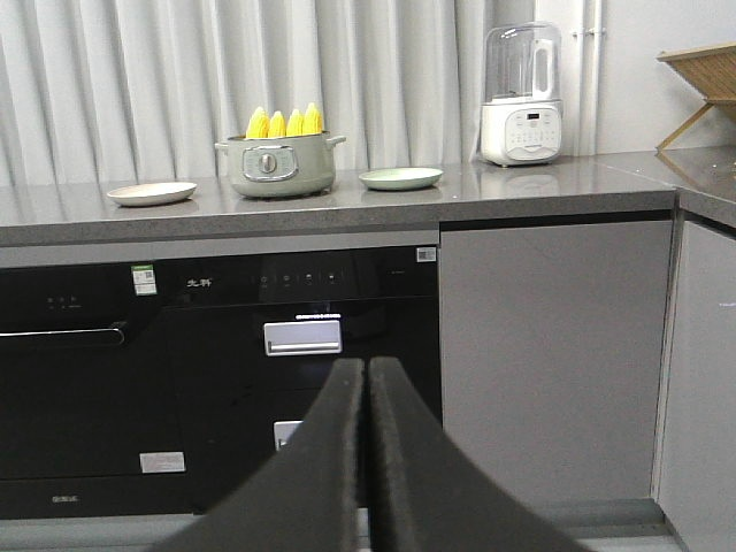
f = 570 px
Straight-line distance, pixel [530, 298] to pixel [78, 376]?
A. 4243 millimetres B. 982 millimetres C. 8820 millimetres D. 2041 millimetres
B. 982 millimetres
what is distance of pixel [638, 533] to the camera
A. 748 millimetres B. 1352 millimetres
B. 1352 millimetres
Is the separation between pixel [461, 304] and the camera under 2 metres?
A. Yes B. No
A. Yes
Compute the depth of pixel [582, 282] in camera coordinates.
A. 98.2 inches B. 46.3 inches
B. 46.3 inches
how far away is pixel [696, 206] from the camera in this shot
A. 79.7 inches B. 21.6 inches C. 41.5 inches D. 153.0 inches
C. 41.5 inches
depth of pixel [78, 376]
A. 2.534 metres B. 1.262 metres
B. 1.262 metres
